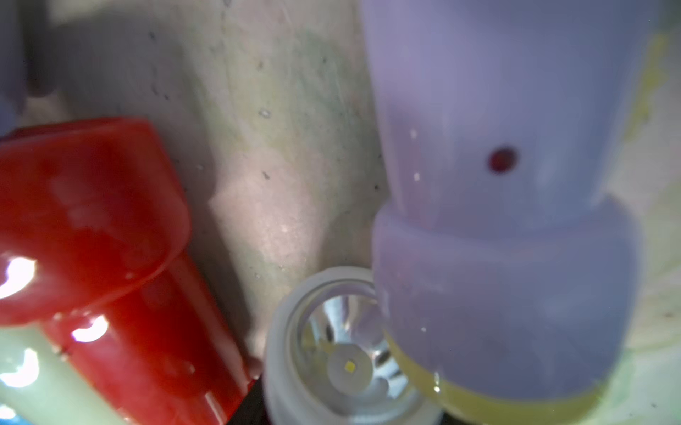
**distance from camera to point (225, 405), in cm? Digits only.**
8.7

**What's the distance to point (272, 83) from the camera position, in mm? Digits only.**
64

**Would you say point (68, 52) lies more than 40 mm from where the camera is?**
Yep

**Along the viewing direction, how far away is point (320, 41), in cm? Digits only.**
5.9

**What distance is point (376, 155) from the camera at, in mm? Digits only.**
70

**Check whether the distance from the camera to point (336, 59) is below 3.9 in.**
Yep

